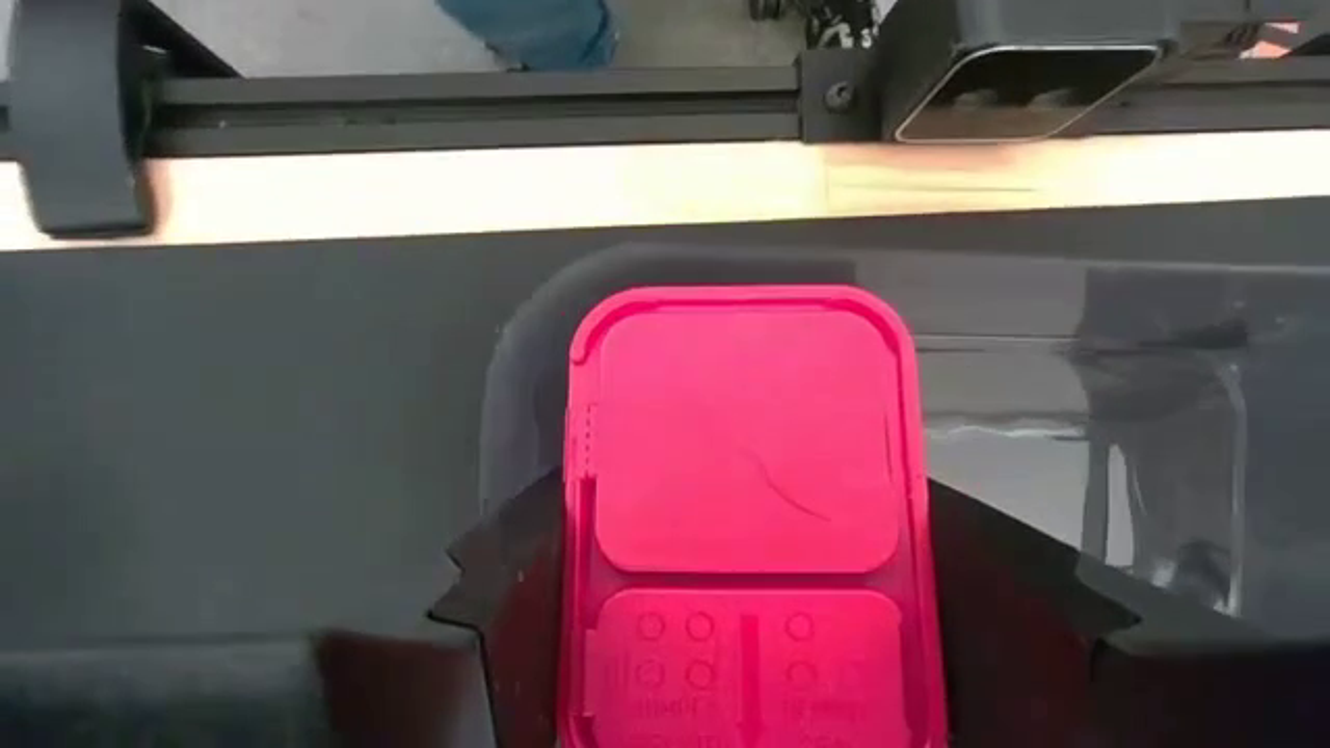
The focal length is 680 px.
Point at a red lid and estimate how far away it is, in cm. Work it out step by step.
Location: (751, 616)
Endpoints: (568, 517), (925, 517)
Apparent size = 925 - 568 = 357 px
True size ≈ 4.5 cm
Distance from the camera = focal length × true size / apparent size = 680 × 4.5 / 357 = 8.6 cm
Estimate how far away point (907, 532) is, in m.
0.084
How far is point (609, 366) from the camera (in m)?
0.088
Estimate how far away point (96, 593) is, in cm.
16.8
